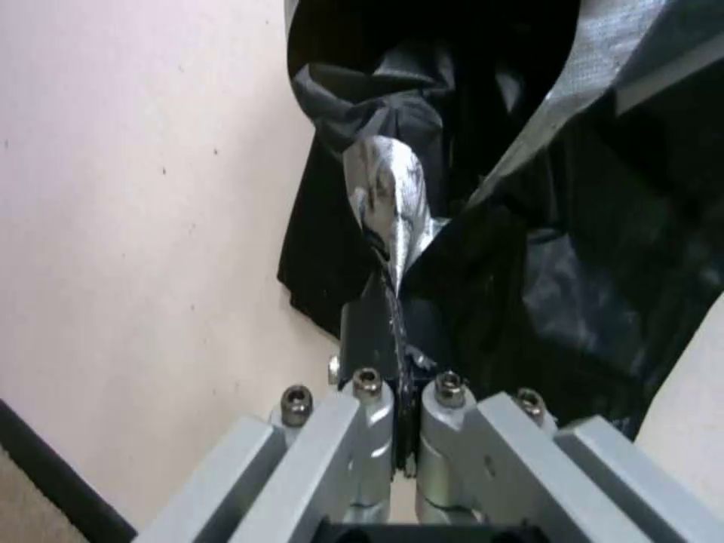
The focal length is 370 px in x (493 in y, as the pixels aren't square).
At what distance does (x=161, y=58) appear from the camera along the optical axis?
0.346 m

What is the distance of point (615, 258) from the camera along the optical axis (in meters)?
0.205

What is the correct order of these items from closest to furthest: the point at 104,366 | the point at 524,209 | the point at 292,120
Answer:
the point at 524,209 < the point at 292,120 < the point at 104,366

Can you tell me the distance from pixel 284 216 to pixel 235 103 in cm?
8.7

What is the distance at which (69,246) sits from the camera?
17.24 inches

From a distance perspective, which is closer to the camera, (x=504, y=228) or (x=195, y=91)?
(x=504, y=228)

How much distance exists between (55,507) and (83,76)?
0.451m

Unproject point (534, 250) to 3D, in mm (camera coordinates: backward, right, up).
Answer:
(-214, 102, 10)

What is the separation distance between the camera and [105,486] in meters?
0.494

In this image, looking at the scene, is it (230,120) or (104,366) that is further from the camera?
(104,366)

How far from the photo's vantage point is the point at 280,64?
306 mm

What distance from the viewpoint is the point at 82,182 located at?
16.20 inches

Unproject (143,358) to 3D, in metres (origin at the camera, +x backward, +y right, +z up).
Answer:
(-0.427, -0.253, -0.076)

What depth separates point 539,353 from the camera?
0.215 metres

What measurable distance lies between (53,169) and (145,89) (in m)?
0.165

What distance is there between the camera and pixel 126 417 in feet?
1.498

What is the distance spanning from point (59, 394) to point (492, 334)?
56.3cm

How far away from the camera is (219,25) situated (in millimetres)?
319

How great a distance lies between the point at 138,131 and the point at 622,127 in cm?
40.9

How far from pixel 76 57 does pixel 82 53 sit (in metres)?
0.010

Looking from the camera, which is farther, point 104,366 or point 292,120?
point 104,366

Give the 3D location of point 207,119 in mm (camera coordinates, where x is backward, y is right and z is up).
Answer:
(-341, -143, 106)

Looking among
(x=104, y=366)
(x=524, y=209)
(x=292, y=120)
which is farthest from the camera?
(x=104, y=366)
